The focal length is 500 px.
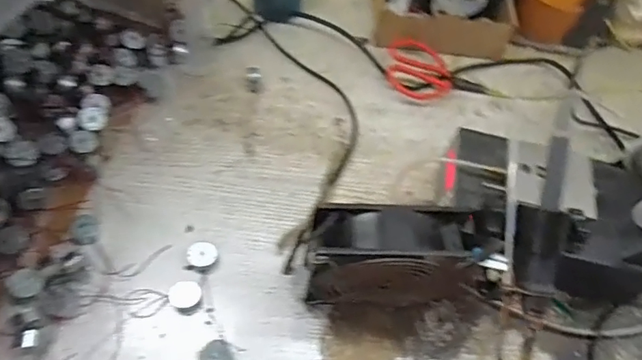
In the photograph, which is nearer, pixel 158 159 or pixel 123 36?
pixel 158 159

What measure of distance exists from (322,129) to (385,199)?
0.107 m

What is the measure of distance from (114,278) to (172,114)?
0.605 feet

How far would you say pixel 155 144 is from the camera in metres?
0.509

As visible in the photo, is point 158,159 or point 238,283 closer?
point 238,283

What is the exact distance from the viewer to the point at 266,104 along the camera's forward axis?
0.548 meters

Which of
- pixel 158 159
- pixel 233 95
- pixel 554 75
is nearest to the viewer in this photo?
pixel 158 159

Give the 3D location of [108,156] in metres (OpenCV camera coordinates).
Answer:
(-0.205, -0.023, 0.484)

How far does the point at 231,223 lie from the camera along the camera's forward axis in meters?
0.476

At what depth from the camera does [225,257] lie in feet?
1.494

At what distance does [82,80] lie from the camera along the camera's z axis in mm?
507

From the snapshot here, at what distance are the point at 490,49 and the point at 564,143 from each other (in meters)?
0.314

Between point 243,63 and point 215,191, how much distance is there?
0.546 feet

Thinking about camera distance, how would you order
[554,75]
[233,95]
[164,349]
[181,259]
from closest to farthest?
[164,349]
[181,259]
[233,95]
[554,75]

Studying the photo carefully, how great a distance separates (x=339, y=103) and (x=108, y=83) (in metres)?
0.243

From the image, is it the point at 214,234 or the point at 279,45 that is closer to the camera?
the point at 214,234

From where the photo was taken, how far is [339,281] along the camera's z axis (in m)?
0.399

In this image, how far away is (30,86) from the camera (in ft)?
1.533

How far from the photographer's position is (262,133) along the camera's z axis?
52.9 cm

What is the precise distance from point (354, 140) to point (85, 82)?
0.283 meters

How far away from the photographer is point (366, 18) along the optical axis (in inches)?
25.78

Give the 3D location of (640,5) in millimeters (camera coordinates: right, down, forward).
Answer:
(406, -221, 634)

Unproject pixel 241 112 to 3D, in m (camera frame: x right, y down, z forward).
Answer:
(-0.086, -0.073, 0.539)
